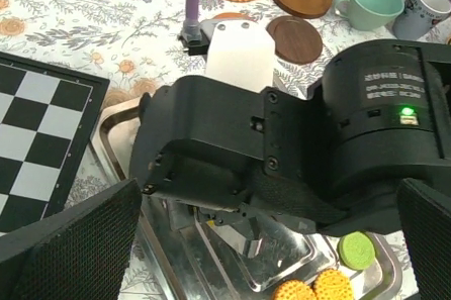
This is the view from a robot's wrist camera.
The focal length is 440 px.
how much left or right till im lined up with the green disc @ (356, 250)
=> Right 9.6 cm
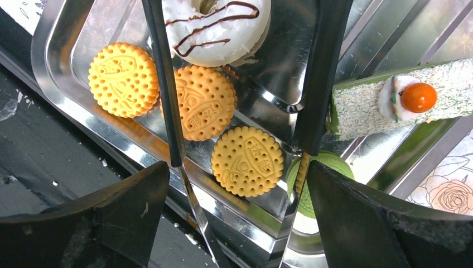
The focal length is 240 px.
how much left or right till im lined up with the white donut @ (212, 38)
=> Left 1.3 cm
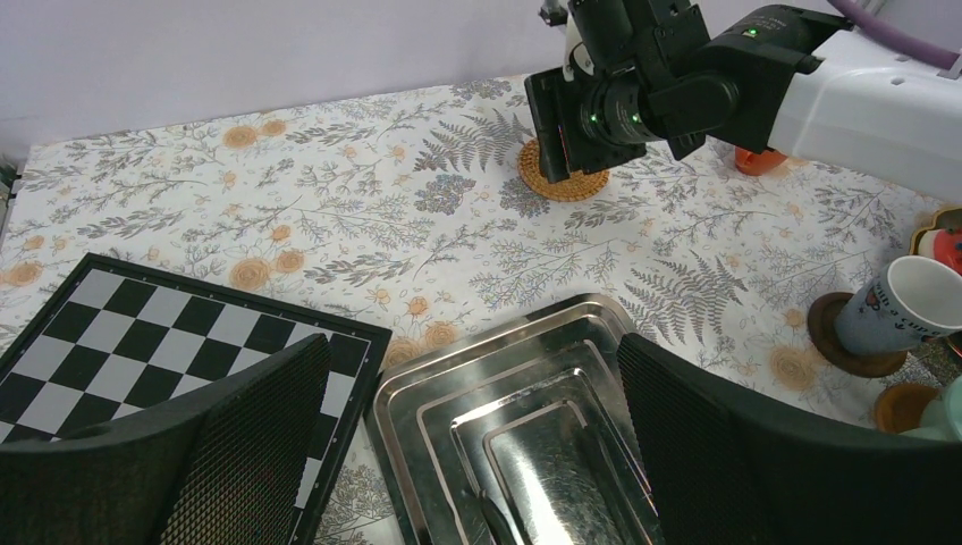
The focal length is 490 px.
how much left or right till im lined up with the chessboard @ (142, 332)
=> Left 30.2 cm
